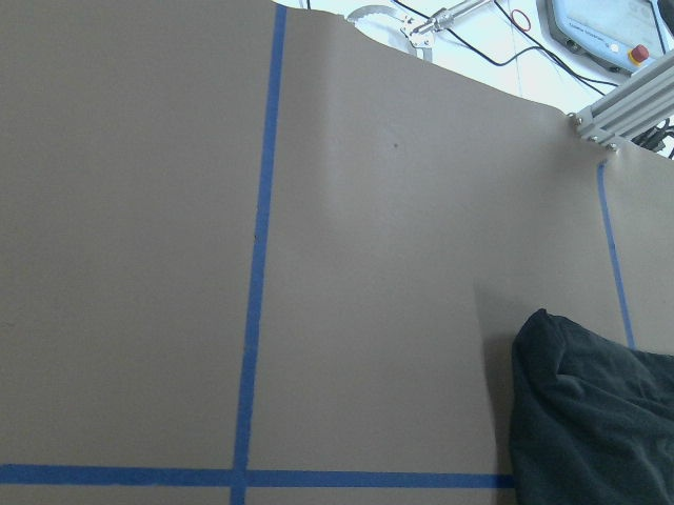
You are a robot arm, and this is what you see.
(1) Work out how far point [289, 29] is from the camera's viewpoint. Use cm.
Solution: 44.5 centimeters
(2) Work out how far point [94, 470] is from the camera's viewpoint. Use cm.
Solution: 27.8 centimeters
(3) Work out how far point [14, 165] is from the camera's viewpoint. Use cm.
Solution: 31.2 centimeters
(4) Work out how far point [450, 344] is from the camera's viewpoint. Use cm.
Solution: 41.1 centimeters
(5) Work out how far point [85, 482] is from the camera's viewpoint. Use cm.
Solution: 27.5 centimeters
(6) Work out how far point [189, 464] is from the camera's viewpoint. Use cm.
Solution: 30.0 centimeters
